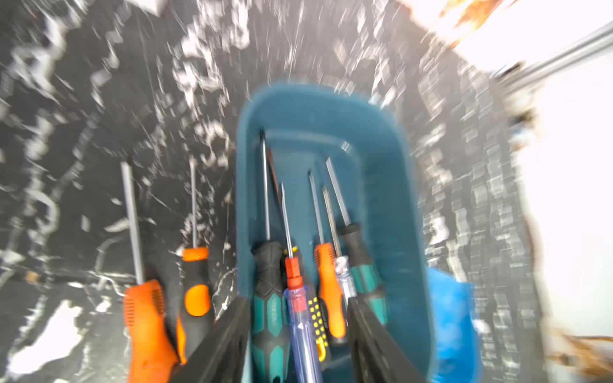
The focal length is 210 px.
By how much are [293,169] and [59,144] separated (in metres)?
0.183

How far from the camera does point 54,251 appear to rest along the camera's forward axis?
0.484 ft

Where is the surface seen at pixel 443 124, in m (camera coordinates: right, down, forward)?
(0.227, -0.093, 0.340)

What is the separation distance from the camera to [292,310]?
0.569 ft

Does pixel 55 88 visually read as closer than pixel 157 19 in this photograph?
Yes

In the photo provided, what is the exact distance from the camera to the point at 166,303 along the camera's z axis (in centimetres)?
16.6

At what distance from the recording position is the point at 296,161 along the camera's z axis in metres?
0.224

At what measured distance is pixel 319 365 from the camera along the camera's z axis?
168 millimetres

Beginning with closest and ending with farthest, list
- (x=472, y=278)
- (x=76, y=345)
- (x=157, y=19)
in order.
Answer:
(x=76, y=345)
(x=157, y=19)
(x=472, y=278)

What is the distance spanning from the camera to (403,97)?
1.030 feet

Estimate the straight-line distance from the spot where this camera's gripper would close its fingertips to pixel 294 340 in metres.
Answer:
0.096

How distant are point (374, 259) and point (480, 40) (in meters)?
0.506

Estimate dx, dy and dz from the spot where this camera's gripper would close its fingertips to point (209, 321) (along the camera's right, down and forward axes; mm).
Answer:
(-66, 41, 61)

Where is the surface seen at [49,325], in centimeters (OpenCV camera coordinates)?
(-16.4, 8.5, 14.0)

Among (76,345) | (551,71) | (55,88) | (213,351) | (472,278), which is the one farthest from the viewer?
(551,71)

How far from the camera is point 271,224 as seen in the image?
0.204 meters

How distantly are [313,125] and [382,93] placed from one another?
0.137m

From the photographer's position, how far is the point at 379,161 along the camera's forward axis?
0.245 meters

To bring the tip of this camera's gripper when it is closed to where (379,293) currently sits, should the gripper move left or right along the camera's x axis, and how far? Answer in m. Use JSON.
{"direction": "right", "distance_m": 0.076}

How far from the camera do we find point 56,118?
161mm

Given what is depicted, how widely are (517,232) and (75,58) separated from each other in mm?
617

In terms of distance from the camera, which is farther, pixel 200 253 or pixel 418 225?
pixel 418 225

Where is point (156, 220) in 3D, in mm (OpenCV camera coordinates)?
(-116, 25, 173)

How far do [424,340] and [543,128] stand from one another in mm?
598

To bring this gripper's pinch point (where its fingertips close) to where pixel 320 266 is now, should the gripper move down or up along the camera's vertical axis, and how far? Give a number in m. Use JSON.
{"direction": "down", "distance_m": 0.020}

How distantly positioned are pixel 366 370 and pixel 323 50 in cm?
29.5

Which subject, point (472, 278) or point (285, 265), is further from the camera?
point (472, 278)
